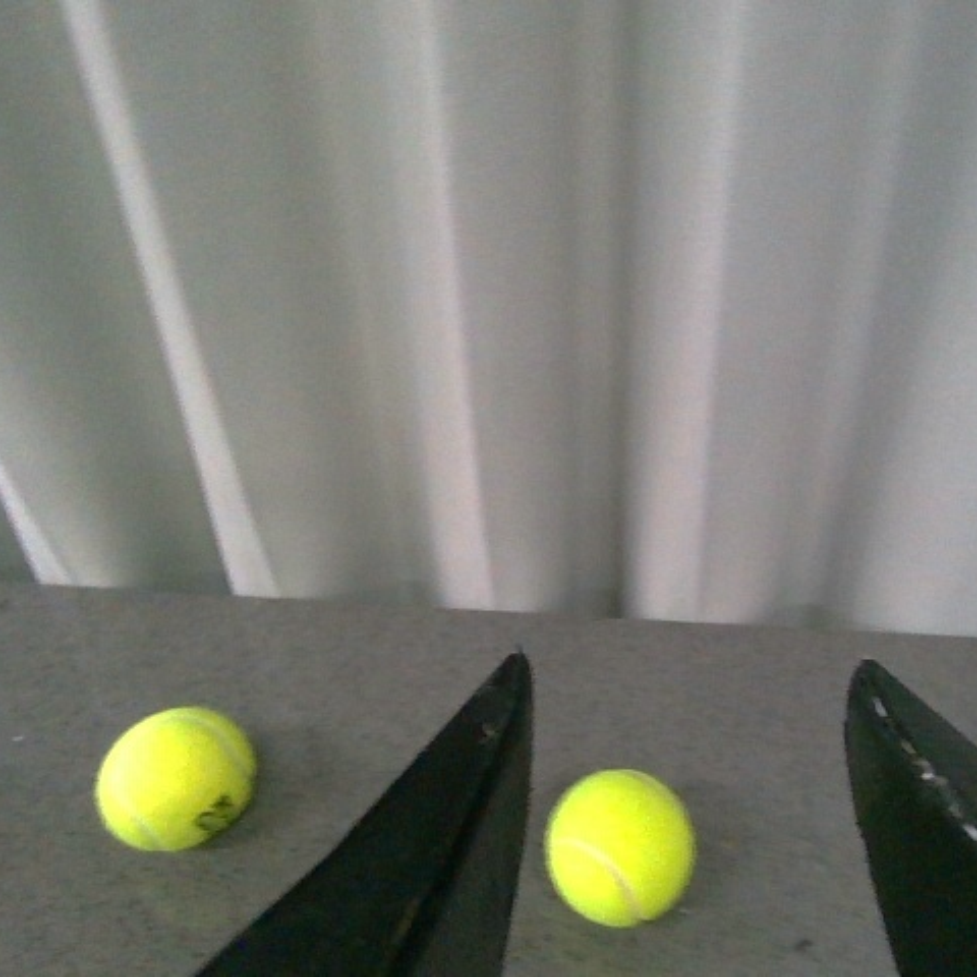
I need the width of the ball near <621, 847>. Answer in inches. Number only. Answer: 2.7
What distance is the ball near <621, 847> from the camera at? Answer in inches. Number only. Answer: 13.8
